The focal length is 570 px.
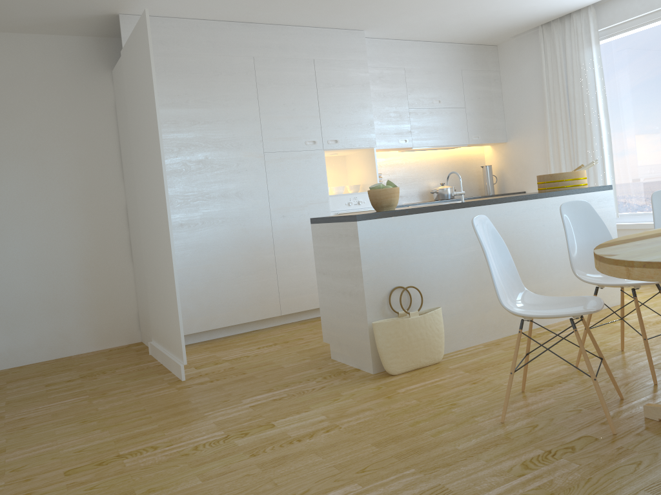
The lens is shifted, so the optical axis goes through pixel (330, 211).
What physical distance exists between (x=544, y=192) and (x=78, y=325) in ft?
12.9

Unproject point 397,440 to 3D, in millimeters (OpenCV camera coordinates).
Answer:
(282, 969, 2413)

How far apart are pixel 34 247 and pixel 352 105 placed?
307 cm

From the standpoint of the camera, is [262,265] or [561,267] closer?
[561,267]

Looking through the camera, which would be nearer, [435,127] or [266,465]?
[266,465]

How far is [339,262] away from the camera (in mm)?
3599

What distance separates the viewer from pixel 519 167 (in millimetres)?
6650

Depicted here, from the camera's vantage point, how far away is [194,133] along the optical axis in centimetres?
475

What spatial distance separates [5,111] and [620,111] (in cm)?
556

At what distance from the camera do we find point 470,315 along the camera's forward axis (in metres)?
3.76

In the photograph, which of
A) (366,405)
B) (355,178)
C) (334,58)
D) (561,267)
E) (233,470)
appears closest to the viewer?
(233,470)

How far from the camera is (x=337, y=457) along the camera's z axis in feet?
7.57

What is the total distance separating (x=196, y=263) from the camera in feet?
15.4

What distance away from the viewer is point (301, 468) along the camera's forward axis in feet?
7.36

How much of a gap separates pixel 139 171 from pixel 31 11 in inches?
56.4

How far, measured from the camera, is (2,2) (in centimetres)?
406

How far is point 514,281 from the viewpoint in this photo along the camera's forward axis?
9.04 feet

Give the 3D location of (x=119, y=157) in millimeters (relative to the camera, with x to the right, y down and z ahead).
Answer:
(-1856, -475, 5031)

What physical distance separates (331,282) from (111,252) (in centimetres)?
228

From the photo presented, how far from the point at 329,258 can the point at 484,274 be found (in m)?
1.05

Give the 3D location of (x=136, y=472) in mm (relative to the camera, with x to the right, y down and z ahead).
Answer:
(-804, 1085, 2369)

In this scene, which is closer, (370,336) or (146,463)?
(146,463)

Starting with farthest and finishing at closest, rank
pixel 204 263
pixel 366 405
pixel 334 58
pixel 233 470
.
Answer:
pixel 334 58 → pixel 204 263 → pixel 366 405 → pixel 233 470
